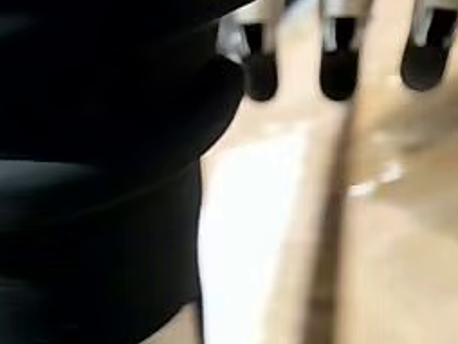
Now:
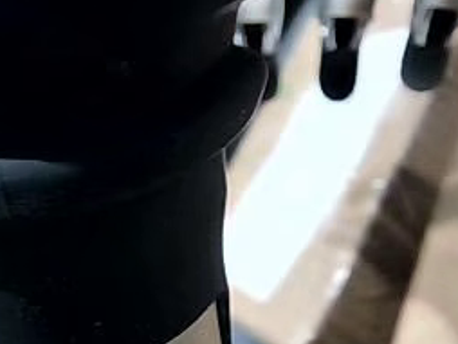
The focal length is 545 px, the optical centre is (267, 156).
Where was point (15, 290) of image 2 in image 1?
on the gripper
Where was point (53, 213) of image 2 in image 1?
on the gripper
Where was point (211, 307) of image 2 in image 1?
on the gripper
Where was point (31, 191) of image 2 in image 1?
on the gripper
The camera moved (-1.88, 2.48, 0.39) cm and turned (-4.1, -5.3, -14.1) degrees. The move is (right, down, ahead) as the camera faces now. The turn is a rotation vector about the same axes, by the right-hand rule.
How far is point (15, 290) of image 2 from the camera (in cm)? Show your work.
Match in image 1: it moves with the camera, so can't triangulate
Depth: about 5.8 cm
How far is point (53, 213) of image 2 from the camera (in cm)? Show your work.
Match in image 1: it moves with the camera, so can't triangulate
Depth: about 5.3 cm
